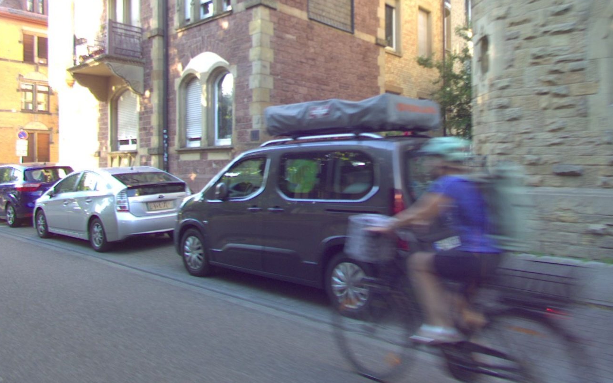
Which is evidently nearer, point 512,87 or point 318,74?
point 512,87

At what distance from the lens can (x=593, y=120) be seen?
646cm

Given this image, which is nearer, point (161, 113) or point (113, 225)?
point (113, 225)

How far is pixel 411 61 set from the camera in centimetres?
1723

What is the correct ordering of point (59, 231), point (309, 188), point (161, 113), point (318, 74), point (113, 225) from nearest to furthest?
1. point (309, 188)
2. point (113, 225)
3. point (59, 231)
4. point (318, 74)
5. point (161, 113)

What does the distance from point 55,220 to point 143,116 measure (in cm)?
550

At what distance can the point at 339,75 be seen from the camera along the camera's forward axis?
13.4 meters

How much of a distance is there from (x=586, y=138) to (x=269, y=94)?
7.10 meters

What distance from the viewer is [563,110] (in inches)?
264

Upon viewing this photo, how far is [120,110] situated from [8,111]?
21.8 meters

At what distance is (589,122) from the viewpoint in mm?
6450

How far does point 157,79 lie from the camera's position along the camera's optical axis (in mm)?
13961

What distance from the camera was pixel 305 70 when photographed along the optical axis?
1235 cm

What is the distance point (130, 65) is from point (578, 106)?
1213 centimetres

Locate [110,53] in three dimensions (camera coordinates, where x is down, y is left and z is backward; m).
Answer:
(-3.93, 5.70, -13.79)

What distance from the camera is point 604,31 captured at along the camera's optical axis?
627 cm

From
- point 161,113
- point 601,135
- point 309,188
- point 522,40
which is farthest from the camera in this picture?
point 161,113

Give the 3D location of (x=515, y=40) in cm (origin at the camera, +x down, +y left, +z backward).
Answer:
(-229, -328, -712)

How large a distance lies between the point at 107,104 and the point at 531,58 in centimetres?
1373

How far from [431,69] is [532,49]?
38.8ft

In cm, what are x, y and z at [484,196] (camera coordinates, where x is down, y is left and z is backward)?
(3, -109, -285)

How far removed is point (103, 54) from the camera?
45.8 ft

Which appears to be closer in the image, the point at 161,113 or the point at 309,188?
the point at 309,188
